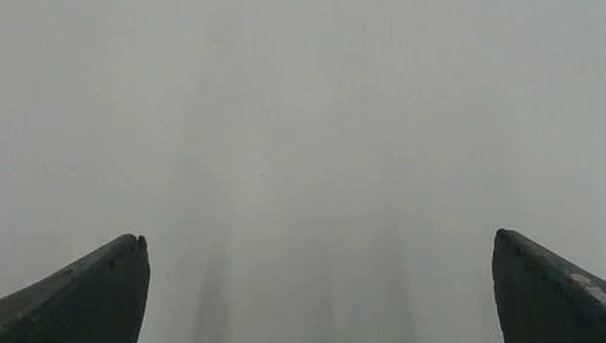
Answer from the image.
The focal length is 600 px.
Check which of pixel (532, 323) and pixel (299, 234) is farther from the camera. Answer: Farther: pixel (299, 234)
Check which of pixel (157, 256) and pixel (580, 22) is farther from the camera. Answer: Farther: pixel (580, 22)
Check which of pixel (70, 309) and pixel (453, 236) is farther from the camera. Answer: Farther: pixel (453, 236)
